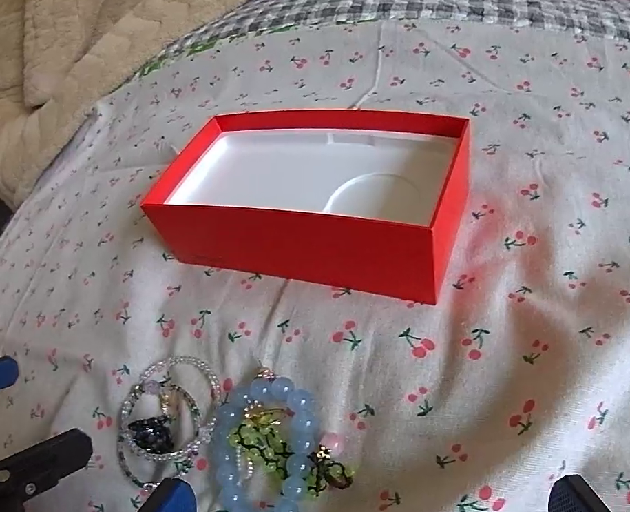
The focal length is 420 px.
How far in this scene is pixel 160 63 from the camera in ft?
1.64

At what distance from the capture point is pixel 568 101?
265 mm

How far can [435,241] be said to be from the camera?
0.18 meters

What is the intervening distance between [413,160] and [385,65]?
189 mm

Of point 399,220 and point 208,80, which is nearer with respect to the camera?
point 399,220

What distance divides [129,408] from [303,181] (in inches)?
6.59

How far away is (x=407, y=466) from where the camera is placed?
0.16m

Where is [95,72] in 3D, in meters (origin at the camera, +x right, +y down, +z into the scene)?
(-0.339, -0.300, 0.551)

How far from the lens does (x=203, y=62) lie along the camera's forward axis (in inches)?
17.75

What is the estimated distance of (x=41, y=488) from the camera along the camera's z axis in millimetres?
125

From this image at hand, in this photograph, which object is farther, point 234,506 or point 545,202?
point 545,202

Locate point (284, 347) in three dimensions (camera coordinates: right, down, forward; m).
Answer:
(-0.016, 0.048, 0.219)

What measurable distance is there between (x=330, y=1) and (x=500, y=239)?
0.38m

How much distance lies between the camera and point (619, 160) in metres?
0.23

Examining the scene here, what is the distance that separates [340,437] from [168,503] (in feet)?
0.36

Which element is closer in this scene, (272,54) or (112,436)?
(112,436)

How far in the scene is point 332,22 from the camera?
40.0 centimetres

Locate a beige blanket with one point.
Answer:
(110, 5)
